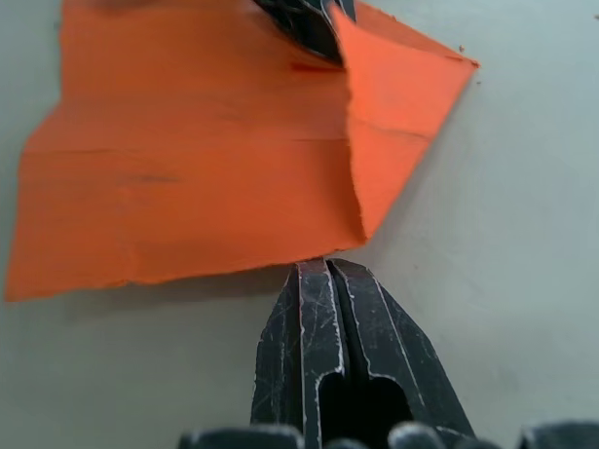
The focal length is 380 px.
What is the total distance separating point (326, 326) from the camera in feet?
0.211

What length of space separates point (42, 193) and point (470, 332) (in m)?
0.125

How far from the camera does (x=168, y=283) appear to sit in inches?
3.96

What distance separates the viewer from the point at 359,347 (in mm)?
61

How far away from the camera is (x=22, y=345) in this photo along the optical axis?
0.093 m

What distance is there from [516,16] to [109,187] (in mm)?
177

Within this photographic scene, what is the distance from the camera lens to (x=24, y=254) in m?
0.099

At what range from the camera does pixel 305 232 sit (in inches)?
4.05

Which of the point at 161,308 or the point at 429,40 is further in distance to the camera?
the point at 429,40

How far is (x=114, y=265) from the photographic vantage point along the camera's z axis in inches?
3.90

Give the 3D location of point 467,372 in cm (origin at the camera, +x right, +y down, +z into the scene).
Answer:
(4.2, 3.7, 9.5)

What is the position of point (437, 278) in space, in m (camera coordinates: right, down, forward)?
(0.039, 0.015, 0.106)

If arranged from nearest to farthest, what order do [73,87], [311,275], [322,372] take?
[322,372], [311,275], [73,87]

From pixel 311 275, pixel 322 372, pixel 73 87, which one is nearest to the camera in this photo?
pixel 322 372

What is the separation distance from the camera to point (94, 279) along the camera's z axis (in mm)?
97

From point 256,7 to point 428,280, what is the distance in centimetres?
12.1

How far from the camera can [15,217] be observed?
0.109 m

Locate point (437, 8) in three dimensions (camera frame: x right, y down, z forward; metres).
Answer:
(0.059, -0.092, 0.158)

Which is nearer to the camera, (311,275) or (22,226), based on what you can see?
(311,275)

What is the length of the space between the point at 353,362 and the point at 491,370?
0.057m

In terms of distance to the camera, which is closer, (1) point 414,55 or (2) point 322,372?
(2) point 322,372

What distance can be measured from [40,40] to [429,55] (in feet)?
0.476

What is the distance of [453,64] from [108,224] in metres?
0.131
